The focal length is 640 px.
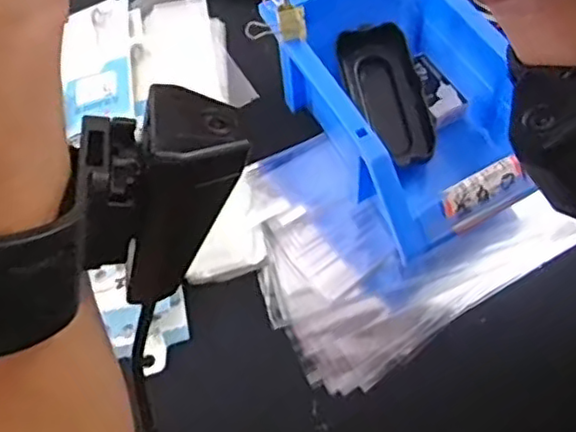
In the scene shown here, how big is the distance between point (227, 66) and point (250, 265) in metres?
0.155

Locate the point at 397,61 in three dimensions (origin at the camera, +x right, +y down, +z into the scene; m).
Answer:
(0.079, -0.112, 0.450)

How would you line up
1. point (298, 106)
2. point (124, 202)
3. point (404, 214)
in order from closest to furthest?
point (124, 202), point (404, 214), point (298, 106)

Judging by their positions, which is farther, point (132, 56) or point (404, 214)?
point (132, 56)

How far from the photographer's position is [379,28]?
45.2 cm

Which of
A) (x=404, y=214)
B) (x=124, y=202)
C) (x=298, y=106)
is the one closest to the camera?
(x=124, y=202)

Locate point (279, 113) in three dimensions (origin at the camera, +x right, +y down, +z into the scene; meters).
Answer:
(-0.006, -0.075, 0.462)

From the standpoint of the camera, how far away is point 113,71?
1.490 feet

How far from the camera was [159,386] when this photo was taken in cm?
39.2

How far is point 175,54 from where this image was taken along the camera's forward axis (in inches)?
18.61

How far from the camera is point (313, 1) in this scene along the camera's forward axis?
0.435 meters

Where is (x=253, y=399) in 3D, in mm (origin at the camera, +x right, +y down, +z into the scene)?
(-19, 105, 402)

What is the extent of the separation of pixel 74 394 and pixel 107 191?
2.91 inches

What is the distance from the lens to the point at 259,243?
0.418 m

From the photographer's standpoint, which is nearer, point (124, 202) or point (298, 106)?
point (124, 202)

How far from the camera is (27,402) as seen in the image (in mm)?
199

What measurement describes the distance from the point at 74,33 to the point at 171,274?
32.4 centimetres

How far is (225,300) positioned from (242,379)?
0.047 meters

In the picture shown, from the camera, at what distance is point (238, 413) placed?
0.399 m

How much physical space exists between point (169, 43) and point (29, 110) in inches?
13.84

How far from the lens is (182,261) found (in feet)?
0.708

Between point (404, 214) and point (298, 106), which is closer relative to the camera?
point (404, 214)
